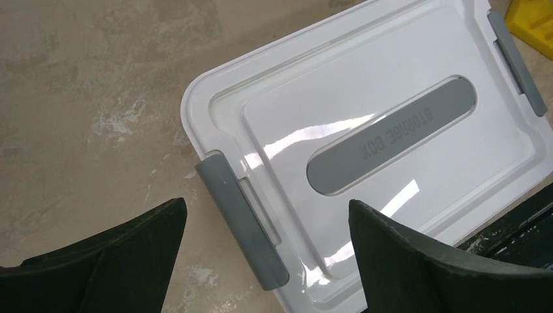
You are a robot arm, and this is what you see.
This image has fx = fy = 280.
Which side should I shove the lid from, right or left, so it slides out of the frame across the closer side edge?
left
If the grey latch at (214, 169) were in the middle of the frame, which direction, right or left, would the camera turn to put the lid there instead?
right
